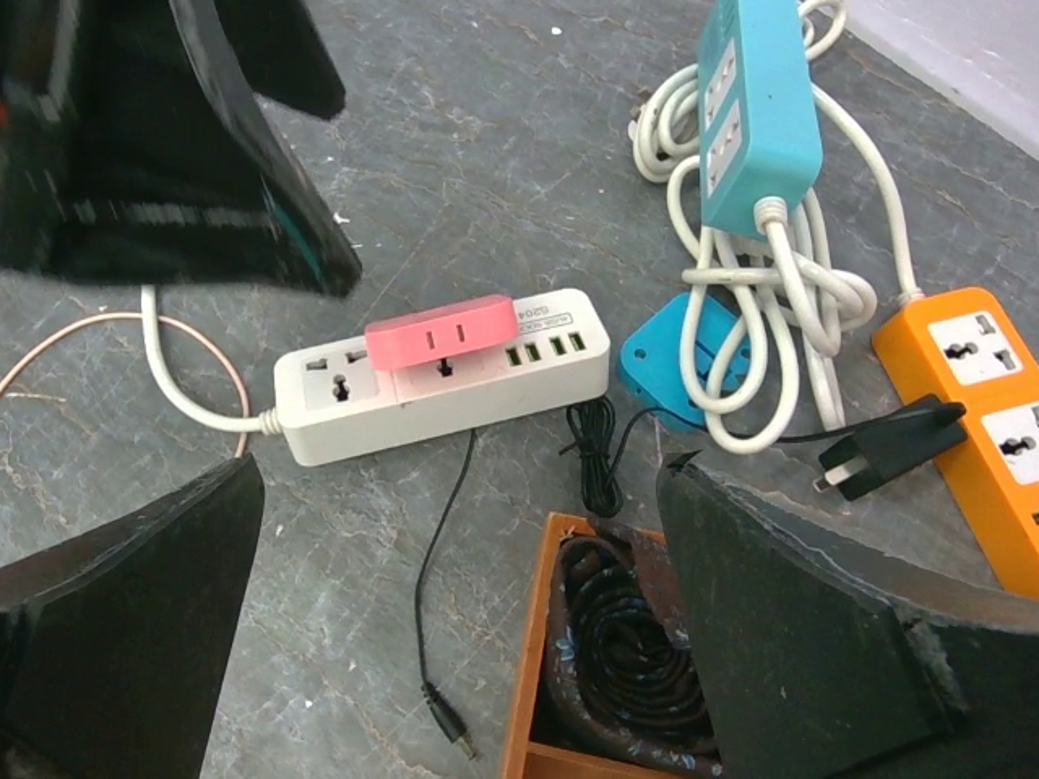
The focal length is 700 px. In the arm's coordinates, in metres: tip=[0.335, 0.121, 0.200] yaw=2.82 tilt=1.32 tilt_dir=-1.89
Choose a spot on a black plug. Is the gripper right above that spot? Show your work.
Black plug: pixel (893, 442)
Where the gripper would land: (464, 600)
Offset right in the image ~ 0.189 m
Offset up in the image ~ 0.061 m
Image right, in the arm's axes = (cos(yaw), sin(yaw)) = (cos(2.82), sin(2.82)) = (-0.949, 0.316)
Image up, in the arm's axes = (-sin(yaw), cos(yaw)) = (-0.316, -0.949)
Move = offset right * image right + offset up * image up = 0.189 * (-0.949, 0.316) + 0.061 * (-0.316, -0.949) = (-0.199, 0.002) m
Target = tip + move = (0.335, 0.121) + (-0.199, 0.002) = (0.136, 0.123) m
Distance to move = sqrt((-0.199)**2 + 0.002**2) = 0.199 m
Lined up (within 0.02 m)? 0.199 >= 0.02, so no
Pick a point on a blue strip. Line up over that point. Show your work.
Blue strip: pixel (755, 98)
Where the gripper would land: (464, 600)
Offset right in the image ~ 0.125 m
Offset up in the image ~ 0.191 m
Image right, in the arm's axes = (cos(yaw), sin(yaw)) = (cos(2.82), sin(2.82)) = (-0.949, 0.316)
Image up, in the arm's axes = (-sin(yaw), cos(yaw)) = (-0.316, -0.949)
Move = offset right * image right + offset up * image up = 0.125 * (-0.949, 0.316) + 0.191 * (-0.316, -0.949) = (-0.179, -0.142) m
Target = tip + move = (0.335, 0.121) + (-0.179, -0.142) = (0.156, -0.021) m
Distance to move = sqrt((-0.179)**2 + (-0.142)**2) = 0.228 m
Lined up before the move (within 0.02 m)? 0.228 >= 0.02, so no
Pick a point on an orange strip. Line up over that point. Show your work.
Orange strip: pixel (1015, 440)
Where the gripper would land: (464, 600)
Offset right in the image ~ 0.249 m
Offset up in the image ~ 0.064 m
Image right, in the arm's axes = (cos(yaw), sin(yaw)) = (cos(2.82), sin(2.82)) = (-0.949, 0.316)
Image up, in the arm's axes = (-sin(yaw), cos(yaw)) = (-0.316, -0.949)
Move = offset right * image right + offset up * image up = 0.249 * (-0.949, 0.316) + 0.064 * (-0.316, -0.949) = (-0.257, 0.018) m
Target = tip + move = (0.335, 0.121) + (-0.257, 0.018) = (0.078, 0.139) m
Distance to move = sqrt((-0.257)**2 + 0.018**2) = 0.258 m
Lined up before the move (within 0.02 m)? 0.258 >= 0.02, so no
